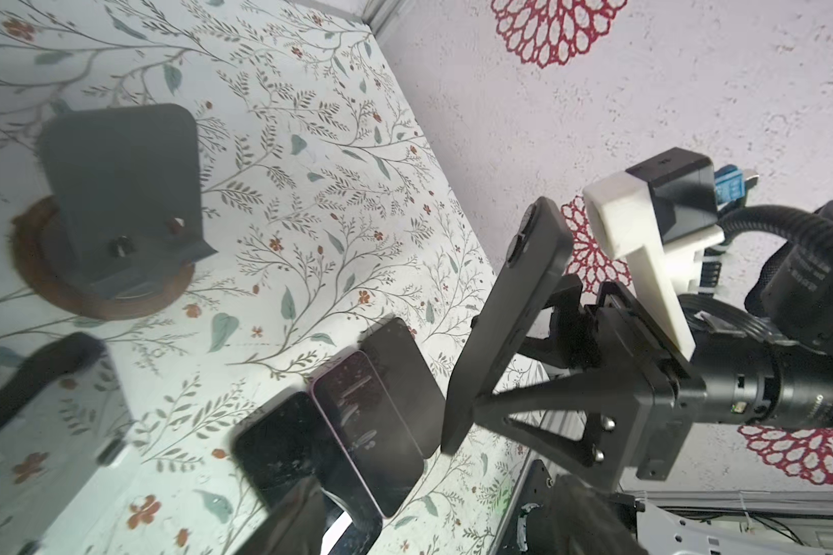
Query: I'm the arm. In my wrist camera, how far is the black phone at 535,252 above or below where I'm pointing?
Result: 0.034 m up
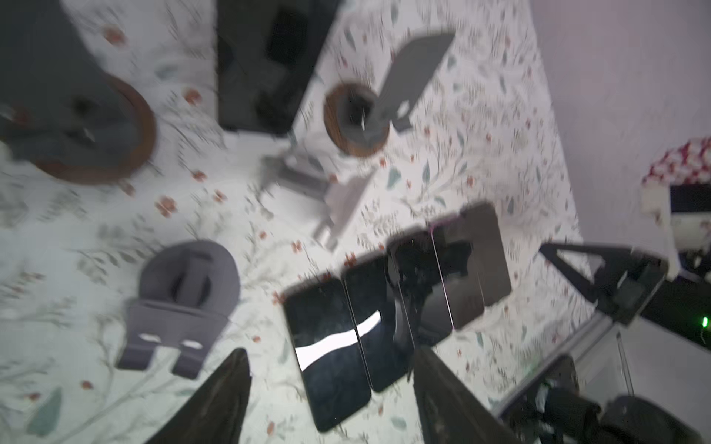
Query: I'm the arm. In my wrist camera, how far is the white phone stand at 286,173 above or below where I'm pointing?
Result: 0.016 m up
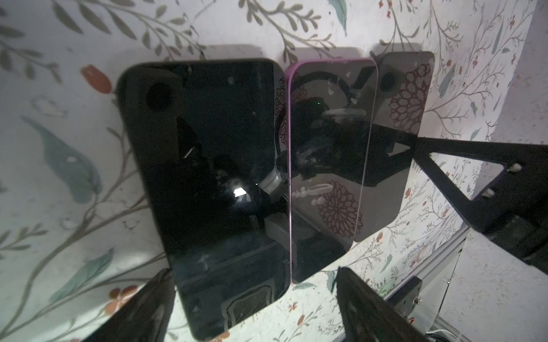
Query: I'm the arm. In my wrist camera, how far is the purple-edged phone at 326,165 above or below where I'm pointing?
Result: 0.034 m up
